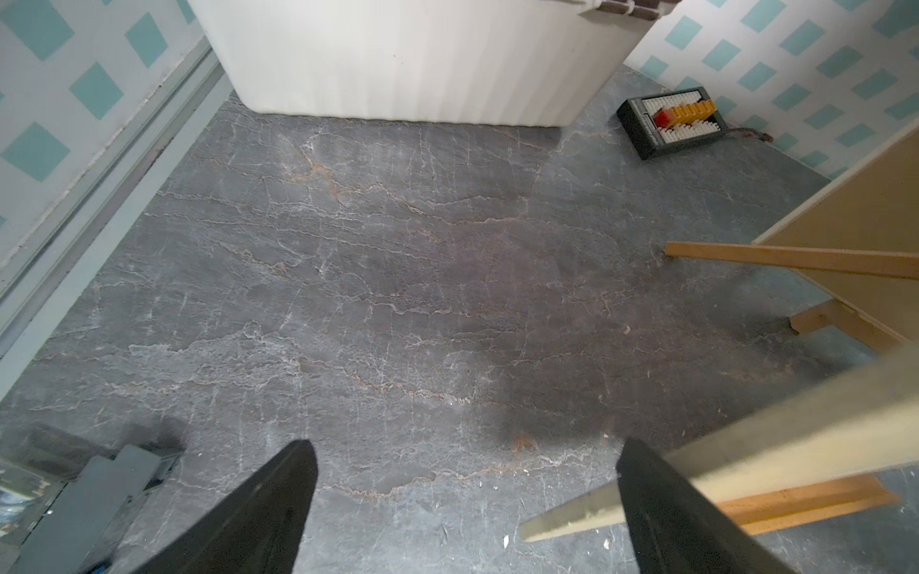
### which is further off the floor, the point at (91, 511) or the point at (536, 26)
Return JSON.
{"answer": "point at (536, 26)"}

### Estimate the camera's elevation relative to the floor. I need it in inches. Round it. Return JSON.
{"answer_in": 10}

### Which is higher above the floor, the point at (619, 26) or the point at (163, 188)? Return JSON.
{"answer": "point at (619, 26)"}

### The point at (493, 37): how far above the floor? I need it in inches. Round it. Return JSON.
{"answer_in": 4}

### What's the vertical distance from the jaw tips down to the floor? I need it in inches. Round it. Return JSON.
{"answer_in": 5}

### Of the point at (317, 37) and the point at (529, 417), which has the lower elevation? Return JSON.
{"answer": "point at (529, 417)"}

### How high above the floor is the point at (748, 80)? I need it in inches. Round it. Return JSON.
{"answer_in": 1}

